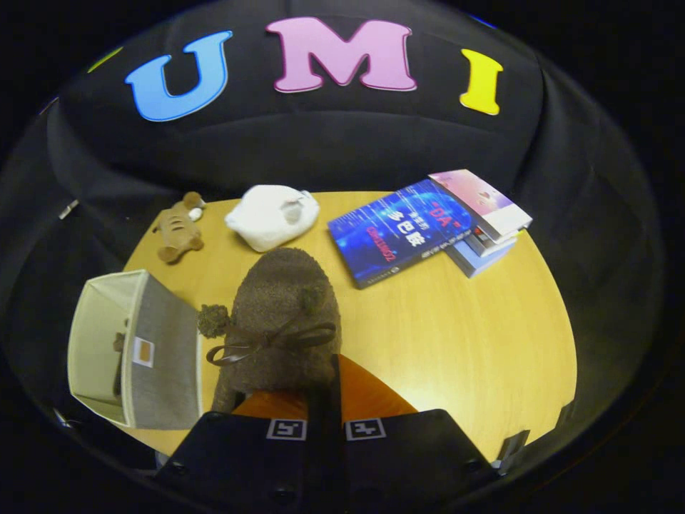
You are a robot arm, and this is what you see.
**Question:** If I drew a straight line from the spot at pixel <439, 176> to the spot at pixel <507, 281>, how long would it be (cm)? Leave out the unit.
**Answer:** 31.6

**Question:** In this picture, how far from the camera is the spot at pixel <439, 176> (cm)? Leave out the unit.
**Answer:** 50.3

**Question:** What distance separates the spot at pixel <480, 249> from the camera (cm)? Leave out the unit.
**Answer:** 40.4

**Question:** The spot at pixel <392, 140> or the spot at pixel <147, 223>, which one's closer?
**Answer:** spot at pixel <392, 140>

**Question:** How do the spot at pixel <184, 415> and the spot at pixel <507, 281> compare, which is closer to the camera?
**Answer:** spot at pixel <184, 415>

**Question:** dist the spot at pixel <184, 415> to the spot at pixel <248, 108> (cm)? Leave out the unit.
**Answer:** 74.8

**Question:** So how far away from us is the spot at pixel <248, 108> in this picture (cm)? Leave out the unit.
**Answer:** 44.2

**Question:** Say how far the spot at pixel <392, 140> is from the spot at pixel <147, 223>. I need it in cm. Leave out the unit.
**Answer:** 101.8

